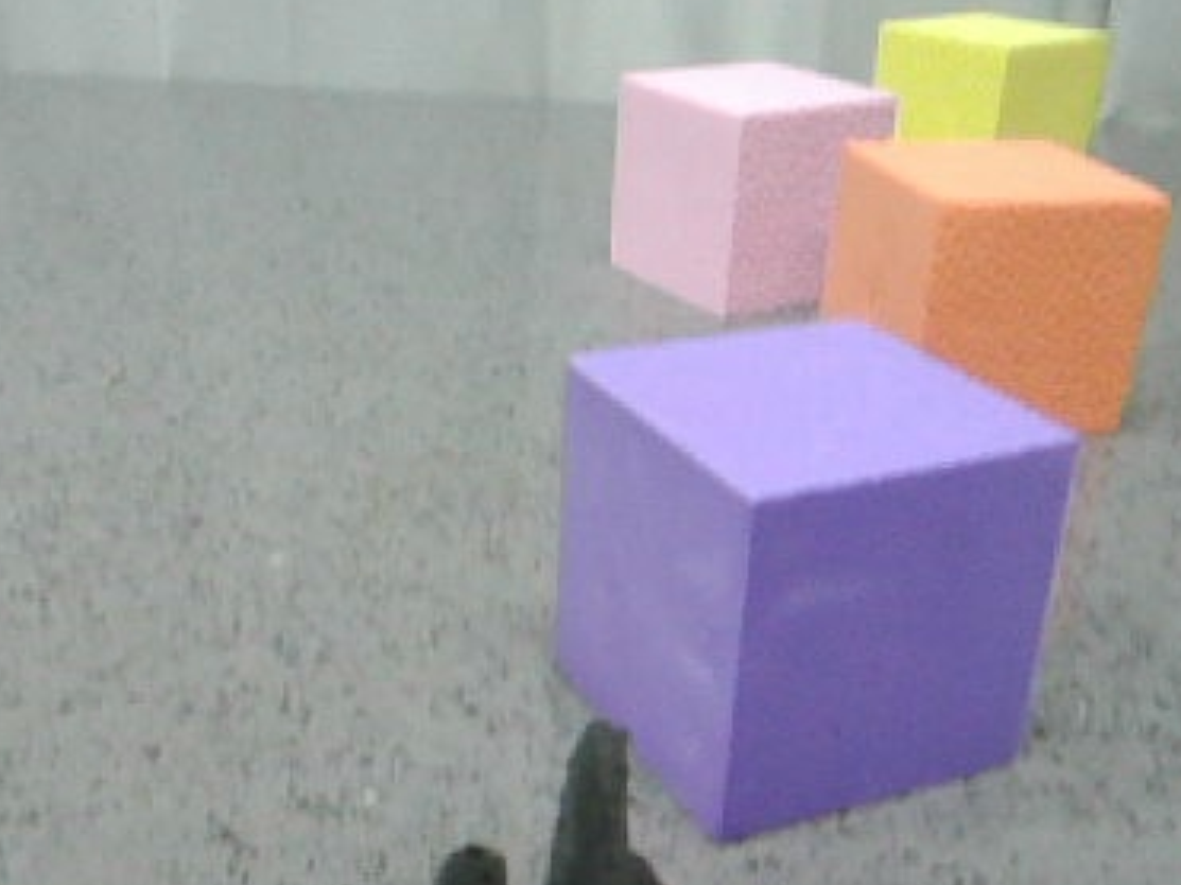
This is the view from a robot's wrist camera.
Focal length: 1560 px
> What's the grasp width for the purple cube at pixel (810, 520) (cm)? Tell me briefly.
roughly 8.1 centimetres
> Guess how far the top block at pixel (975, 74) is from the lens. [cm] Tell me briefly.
57.4 centimetres from the camera.
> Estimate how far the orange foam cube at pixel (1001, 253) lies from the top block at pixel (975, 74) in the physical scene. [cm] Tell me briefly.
About 23.9 centimetres apart.
